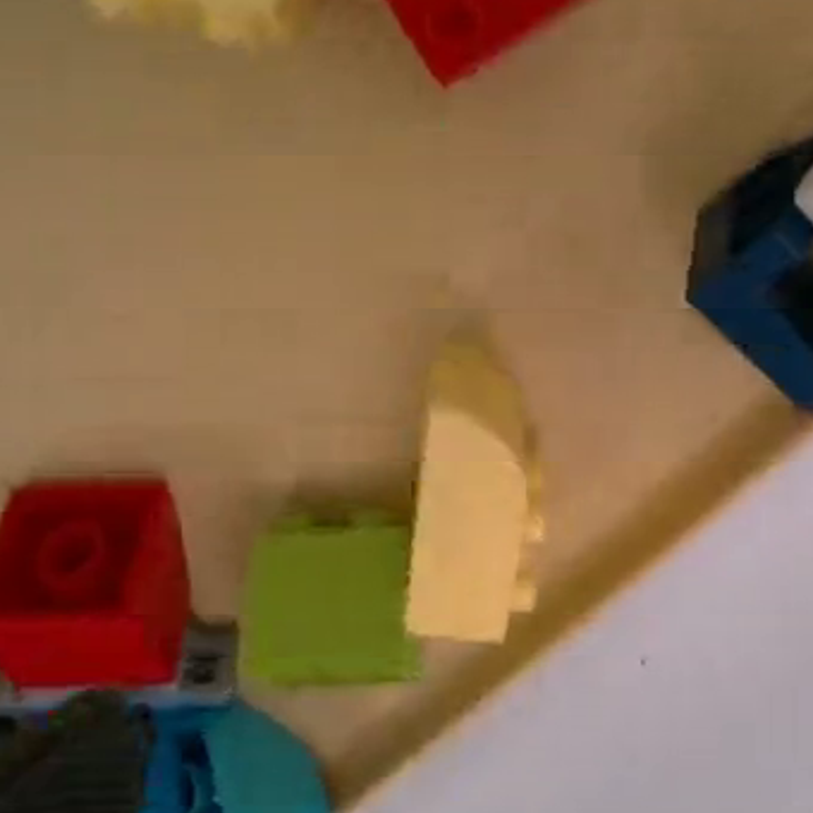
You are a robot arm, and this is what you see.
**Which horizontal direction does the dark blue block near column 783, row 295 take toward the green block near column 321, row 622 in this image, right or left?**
left

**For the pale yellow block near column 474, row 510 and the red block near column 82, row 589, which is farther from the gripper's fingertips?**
red block

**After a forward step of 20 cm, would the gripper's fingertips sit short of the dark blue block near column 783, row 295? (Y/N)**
N

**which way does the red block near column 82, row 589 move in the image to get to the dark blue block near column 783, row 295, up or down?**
up

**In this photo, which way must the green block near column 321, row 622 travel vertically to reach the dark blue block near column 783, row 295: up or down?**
up

